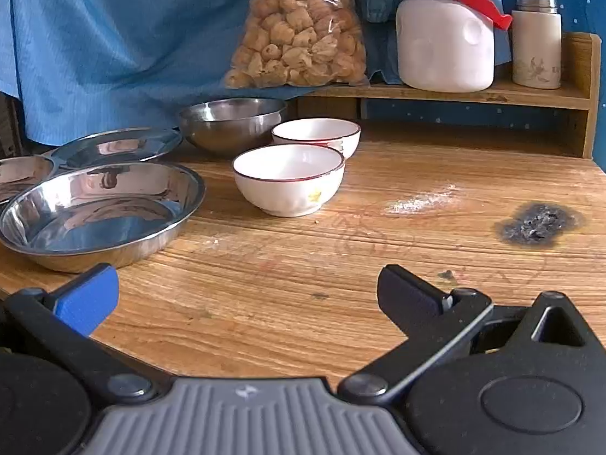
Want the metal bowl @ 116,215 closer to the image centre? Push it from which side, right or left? left
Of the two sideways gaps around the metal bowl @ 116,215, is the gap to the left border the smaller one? yes
